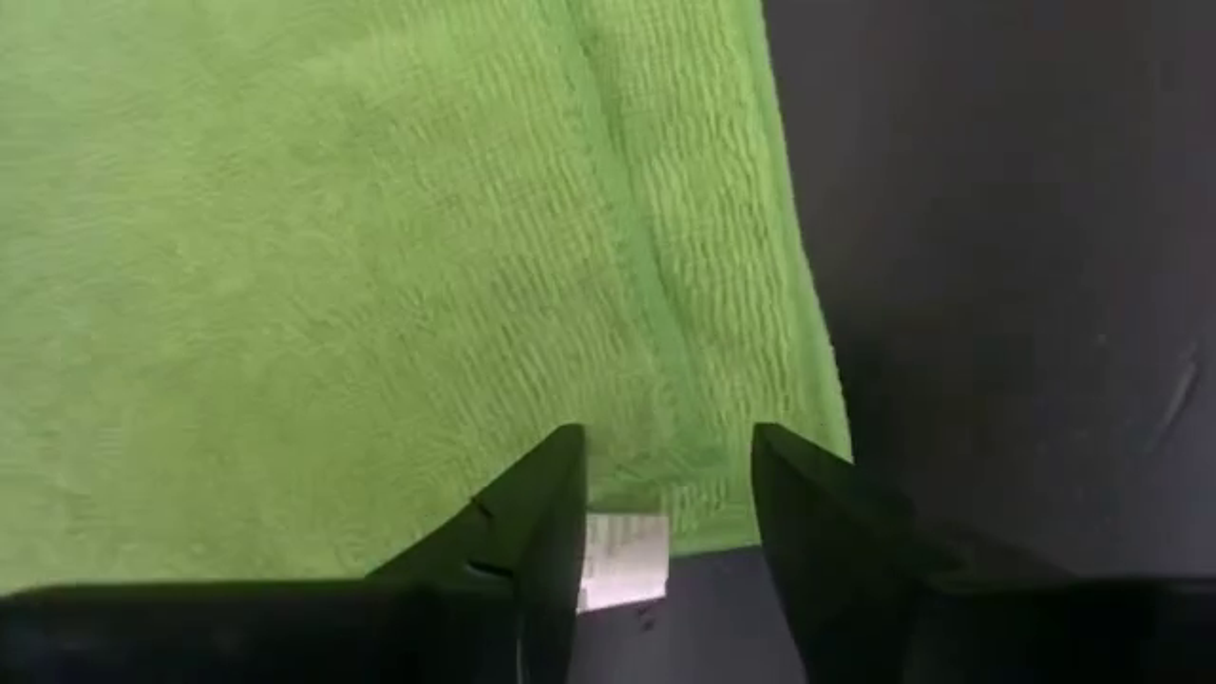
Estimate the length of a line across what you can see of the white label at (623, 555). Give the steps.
Real size ≈ 1.9 cm
Edge pixels: (622, 604), (624, 513)
Apparent size = sqrt((624 - 622)^2 + (604 - 513)^2) = 91 px
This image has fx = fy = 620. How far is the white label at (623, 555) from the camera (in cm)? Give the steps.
Distance from the camera = focal length * real size / apparent size = 620 * 1.9 / 91 = 12.9 cm
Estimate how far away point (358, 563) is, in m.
0.118
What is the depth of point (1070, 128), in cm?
11.7
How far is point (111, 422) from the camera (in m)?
0.112
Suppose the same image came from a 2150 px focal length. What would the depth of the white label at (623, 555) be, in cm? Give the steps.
Distance from the camera = focal length * real size / apparent size = 2150 * 1.9 / 91 = 44.9 cm
